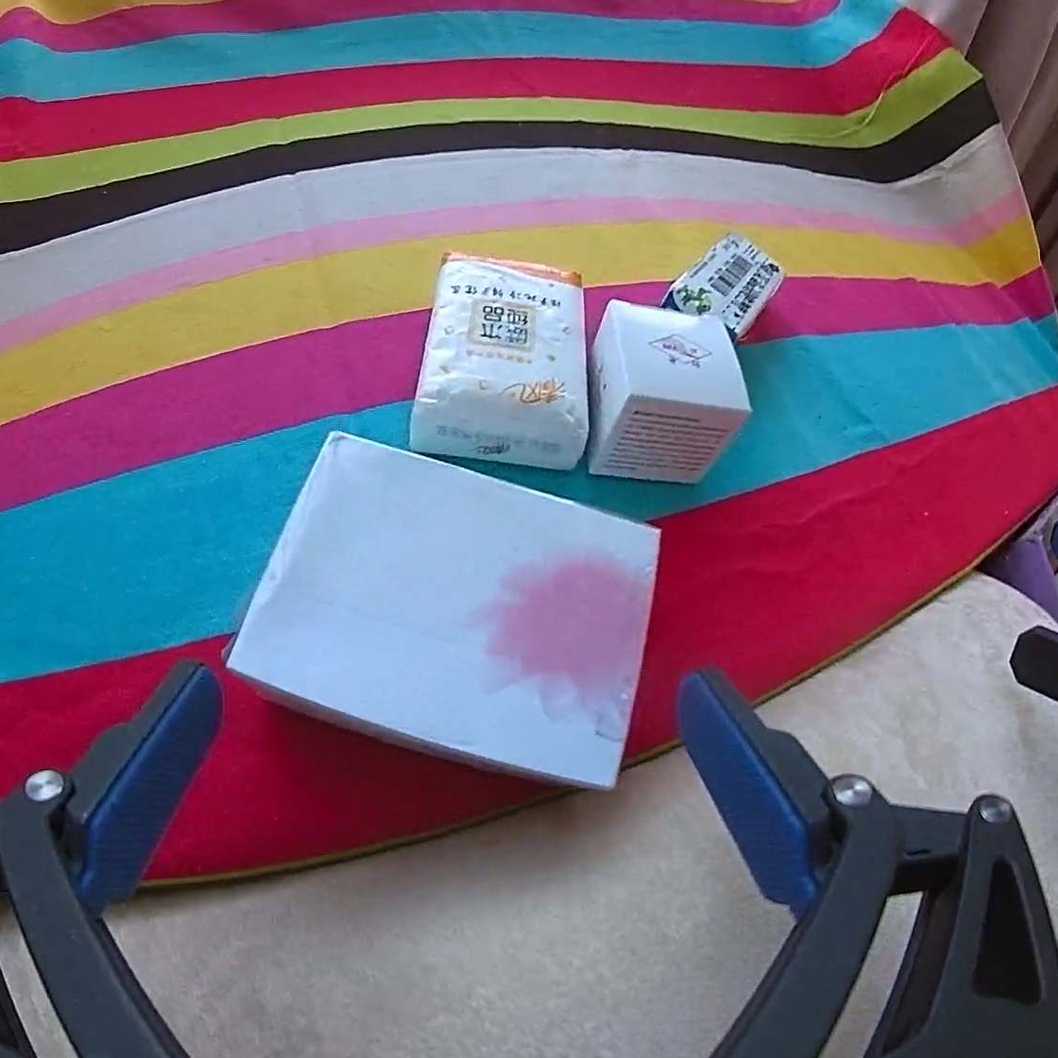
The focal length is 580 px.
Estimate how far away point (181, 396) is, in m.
0.188
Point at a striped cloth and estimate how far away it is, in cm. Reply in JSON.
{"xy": [114, 229], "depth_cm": 23.7}
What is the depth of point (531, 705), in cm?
11.4
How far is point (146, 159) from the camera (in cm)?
26.6
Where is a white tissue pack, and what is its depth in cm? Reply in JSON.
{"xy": [503, 361], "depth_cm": 16.7}
